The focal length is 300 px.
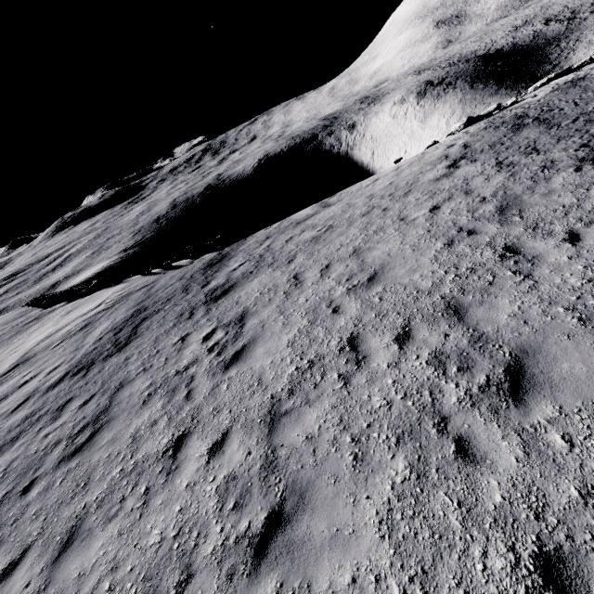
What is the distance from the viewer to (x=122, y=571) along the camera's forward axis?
4.43 m

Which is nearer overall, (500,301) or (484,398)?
(484,398)

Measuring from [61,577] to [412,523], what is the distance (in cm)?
557

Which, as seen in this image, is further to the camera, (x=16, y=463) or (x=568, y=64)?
(x=568, y=64)

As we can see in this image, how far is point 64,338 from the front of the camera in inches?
583

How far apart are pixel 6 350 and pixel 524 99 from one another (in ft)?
110

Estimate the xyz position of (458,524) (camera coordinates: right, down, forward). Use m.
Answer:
(1.81, 2.55, 3.32)

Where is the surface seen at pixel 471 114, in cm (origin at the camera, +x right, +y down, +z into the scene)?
(3530, -3700, 6025)

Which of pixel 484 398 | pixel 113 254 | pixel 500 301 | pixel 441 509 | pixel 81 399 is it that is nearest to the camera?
pixel 441 509

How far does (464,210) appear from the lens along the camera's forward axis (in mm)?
8828

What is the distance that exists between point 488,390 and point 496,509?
157 cm

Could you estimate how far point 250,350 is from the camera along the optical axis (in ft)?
24.9

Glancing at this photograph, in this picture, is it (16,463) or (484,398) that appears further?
(16,463)

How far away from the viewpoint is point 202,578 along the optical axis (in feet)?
12.9

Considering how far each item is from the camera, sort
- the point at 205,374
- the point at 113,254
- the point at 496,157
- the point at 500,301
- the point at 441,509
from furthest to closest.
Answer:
the point at 113,254 → the point at 496,157 → the point at 205,374 → the point at 500,301 → the point at 441,509

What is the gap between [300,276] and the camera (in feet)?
32.0

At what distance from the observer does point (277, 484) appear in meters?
4.54

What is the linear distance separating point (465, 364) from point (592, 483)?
1.95 meters

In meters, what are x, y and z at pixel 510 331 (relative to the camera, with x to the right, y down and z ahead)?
(3.59, 0.58, 4.98)

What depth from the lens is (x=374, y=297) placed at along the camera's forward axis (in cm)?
724

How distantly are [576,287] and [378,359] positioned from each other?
3.61 m

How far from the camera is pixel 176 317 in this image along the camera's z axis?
11.1 m

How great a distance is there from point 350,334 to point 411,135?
78.7 m
